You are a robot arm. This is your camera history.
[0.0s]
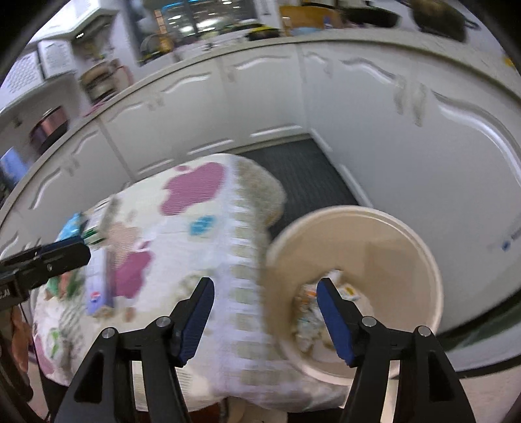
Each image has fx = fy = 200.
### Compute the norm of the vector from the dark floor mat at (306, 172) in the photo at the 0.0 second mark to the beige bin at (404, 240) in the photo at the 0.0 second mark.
Approximately 869 mm.

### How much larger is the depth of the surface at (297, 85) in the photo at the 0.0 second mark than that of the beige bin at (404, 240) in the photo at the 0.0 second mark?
717 mm more distance.

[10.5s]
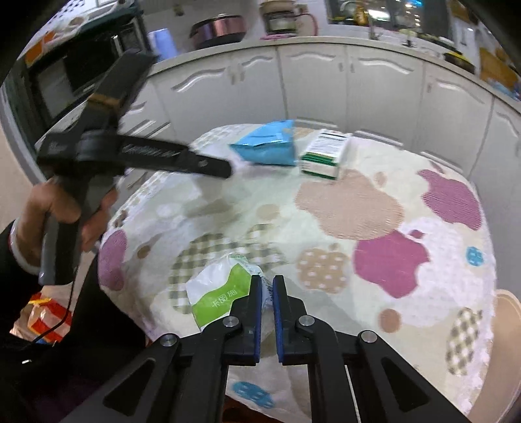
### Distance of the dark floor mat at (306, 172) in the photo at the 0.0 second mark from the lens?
That's 1065 mm.

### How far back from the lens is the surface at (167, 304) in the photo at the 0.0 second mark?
It's 192 mm away.

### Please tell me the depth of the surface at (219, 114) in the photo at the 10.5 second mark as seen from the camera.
Depth: 836 mm.

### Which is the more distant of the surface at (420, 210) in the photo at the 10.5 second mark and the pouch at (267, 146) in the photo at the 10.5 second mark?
Probably the pouch at (267, 146) in the photo at the 10.5 second mark.

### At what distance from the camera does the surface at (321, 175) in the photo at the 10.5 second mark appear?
Approximately 247 mm.

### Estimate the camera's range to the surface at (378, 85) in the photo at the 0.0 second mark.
Close to 385 mm.

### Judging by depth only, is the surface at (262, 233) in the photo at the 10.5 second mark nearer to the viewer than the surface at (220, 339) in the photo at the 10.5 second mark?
no

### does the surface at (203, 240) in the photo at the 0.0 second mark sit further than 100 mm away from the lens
yes

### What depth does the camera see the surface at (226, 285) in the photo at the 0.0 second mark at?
Close to 195 mm.

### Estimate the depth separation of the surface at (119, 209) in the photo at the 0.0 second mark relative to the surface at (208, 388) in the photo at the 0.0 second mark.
I'd say 199 mm.

